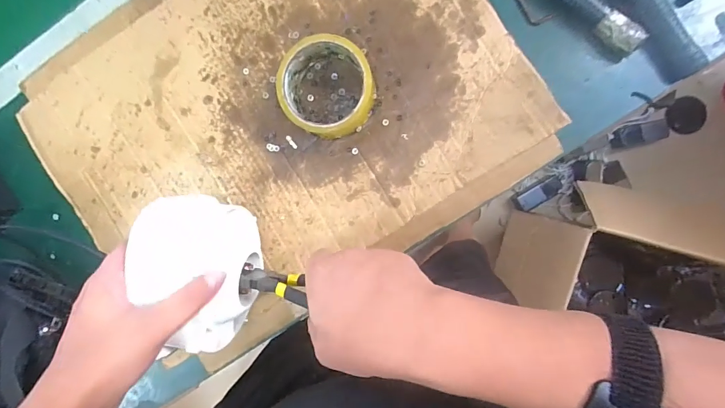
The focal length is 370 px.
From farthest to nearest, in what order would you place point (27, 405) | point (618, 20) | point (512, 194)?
point (512, 194) > point (618, 20) > point (27, 405)

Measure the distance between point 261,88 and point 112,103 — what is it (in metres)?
0.17

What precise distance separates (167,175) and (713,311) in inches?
48.32

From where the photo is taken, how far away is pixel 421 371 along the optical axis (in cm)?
20.5

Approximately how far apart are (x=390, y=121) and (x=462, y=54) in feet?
0.32

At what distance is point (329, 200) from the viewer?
400 millimetres

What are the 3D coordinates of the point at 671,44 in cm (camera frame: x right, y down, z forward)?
(29.6, -15.3, 35.8)

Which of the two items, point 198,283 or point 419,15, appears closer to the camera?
point 198,283

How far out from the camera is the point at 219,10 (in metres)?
0.40

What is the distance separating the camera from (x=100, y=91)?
1.350 ft

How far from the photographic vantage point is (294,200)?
0.41 meters

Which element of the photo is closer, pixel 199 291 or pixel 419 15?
pixel 199 291

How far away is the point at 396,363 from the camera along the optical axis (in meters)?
0.21

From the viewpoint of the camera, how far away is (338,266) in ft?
0.87

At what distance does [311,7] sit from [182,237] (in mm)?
266

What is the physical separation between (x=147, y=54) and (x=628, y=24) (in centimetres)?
48.5

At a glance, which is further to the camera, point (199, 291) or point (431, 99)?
point (431, 99)

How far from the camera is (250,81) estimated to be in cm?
40.1

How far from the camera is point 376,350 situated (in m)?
0.22

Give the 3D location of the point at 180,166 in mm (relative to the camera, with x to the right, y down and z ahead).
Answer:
(-201, -42, 414)

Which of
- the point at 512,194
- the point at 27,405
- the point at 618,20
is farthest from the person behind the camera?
the point at 512,194

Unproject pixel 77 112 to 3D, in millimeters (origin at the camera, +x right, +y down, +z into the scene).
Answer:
(-313, -100, 410)

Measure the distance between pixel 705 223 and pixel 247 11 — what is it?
136.1 cm
